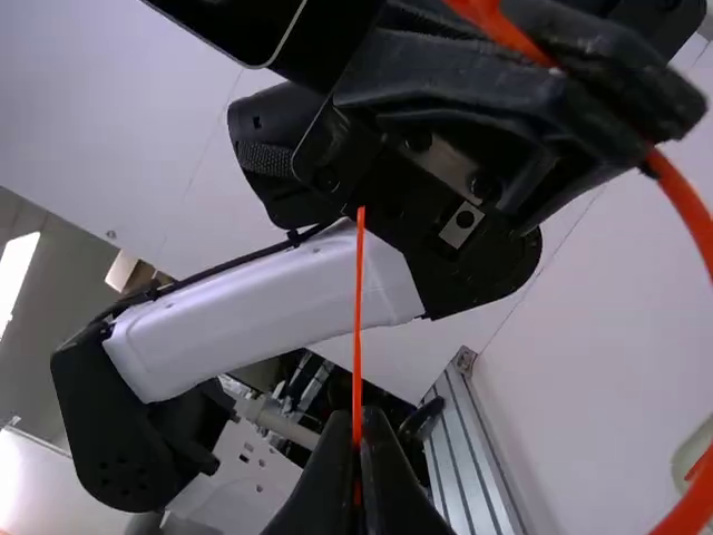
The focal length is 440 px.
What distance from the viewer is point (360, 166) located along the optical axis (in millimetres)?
127

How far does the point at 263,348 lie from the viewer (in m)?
0.248

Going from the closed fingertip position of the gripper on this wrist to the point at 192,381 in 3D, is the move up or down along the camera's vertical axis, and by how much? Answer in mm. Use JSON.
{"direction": "down", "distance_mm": 30}

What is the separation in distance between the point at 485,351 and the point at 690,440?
0.404 m

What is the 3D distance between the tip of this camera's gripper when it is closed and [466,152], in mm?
74

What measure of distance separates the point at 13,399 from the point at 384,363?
11.381ft

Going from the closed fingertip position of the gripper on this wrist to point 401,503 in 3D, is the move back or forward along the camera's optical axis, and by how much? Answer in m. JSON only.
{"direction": "back", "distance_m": 0.037}

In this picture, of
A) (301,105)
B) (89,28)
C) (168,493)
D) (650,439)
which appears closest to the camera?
(301,105)

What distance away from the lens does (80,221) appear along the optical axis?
28.76 inches

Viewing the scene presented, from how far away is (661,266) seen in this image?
51.4 centimetres

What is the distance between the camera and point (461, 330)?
782 mm

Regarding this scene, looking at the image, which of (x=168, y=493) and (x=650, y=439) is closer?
(x=168, y=493)

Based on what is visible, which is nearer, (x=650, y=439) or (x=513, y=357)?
(x=650, y=439)

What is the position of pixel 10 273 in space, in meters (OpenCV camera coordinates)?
(-1.998, 0.006, 2.486)

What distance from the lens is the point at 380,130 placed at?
0.382ft

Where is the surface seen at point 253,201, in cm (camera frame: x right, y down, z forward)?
(-17.2, -11.7, 71.9)

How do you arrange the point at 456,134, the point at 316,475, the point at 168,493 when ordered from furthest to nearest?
the point at 168,493, the point at 456,134, the point at 316,475

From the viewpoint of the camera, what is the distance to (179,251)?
746mm

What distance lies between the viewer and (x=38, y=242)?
2592 mm

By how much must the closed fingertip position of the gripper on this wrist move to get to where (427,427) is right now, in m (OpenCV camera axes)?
(0.118, 0.231, 0.653)

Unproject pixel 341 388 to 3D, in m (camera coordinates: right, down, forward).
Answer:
(-0.067, 0.469, 1.771)

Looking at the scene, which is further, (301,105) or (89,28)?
(89,28)

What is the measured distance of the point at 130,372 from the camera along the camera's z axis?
25.1 centimetres

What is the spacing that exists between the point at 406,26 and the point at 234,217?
0.663 meters

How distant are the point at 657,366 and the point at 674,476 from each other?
0.375 ft

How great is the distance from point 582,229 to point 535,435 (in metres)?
0.342

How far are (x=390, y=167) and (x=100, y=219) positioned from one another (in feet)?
2.438
